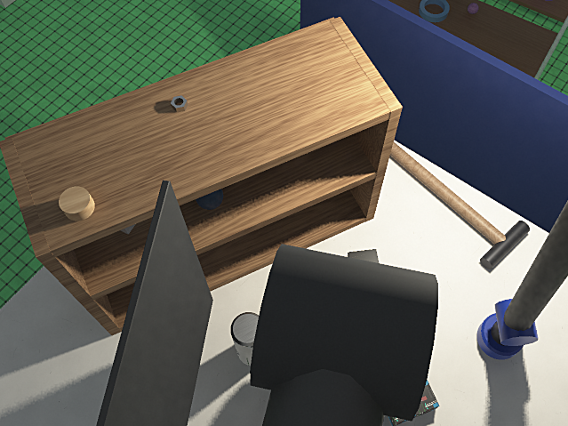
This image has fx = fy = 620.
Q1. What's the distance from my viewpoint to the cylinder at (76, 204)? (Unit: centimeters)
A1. about 76.3 cm

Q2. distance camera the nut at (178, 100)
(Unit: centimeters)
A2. about 85.2 cm

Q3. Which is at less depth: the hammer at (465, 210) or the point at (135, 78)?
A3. the hammer at (465, 210)

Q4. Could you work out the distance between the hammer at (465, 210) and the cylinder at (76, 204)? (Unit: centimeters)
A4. about 69.6 cm

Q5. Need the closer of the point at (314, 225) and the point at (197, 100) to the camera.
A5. the point at (197, 100)

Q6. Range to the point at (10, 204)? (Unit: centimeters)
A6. about 194.8 cm

